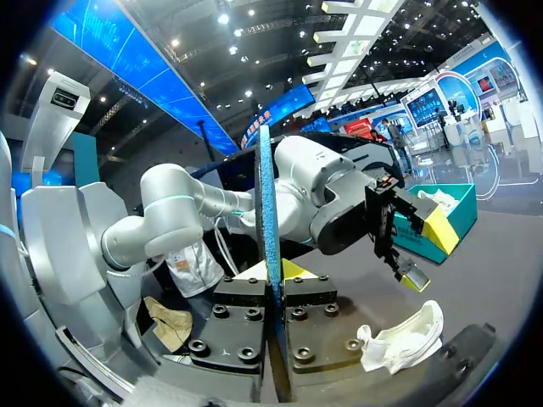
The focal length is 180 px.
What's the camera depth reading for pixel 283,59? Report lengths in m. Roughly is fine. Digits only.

4.7

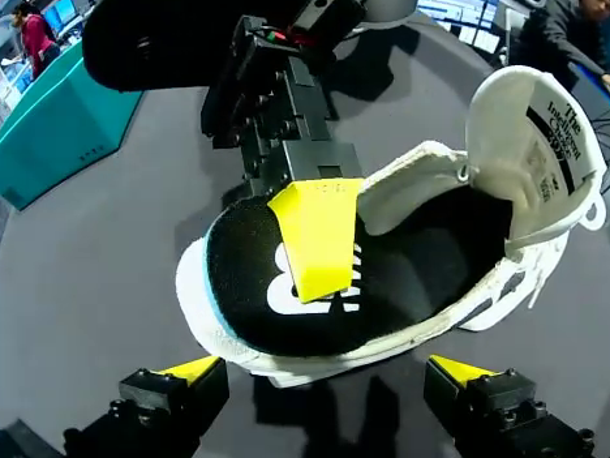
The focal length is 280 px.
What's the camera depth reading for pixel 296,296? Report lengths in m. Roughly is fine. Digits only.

0.1

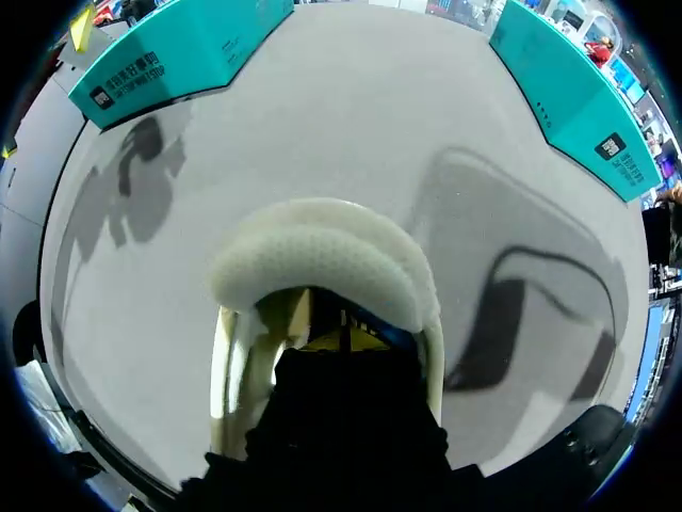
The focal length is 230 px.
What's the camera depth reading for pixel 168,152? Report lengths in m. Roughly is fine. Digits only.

0.2

